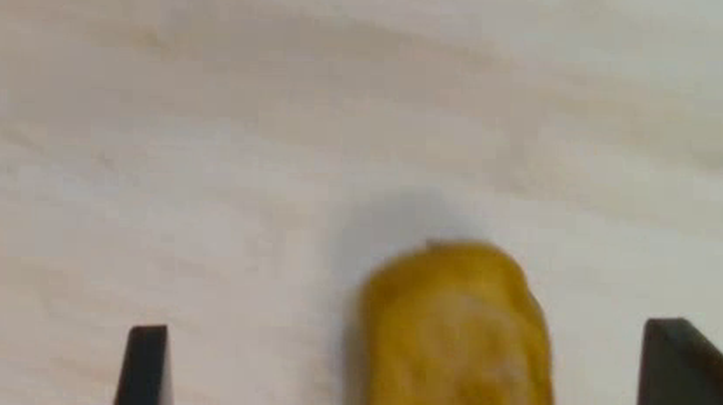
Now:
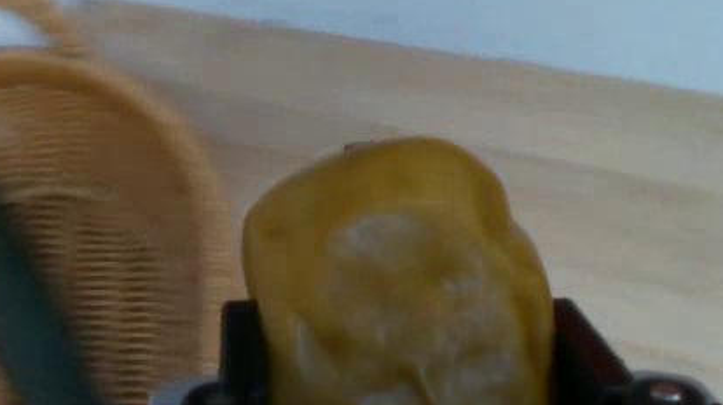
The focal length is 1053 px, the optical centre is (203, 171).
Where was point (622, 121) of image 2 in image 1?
out of view
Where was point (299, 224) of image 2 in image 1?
moved
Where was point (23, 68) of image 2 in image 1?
out of view
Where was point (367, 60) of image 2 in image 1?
out of view
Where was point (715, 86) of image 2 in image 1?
out of view
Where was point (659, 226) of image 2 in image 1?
out of view
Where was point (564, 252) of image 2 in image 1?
out of view
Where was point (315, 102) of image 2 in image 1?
out of view
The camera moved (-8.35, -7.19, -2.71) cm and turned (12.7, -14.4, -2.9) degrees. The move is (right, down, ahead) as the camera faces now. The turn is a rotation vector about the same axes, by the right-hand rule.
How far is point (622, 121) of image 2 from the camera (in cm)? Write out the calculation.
Match in image 1: out of view, so can't triangulate
Estimated depth ≈ 46.1 cm
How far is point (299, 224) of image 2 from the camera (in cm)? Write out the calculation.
Match in image 1: it moved, so can't triangulate
Estimated depth ≈ 16.6 cm
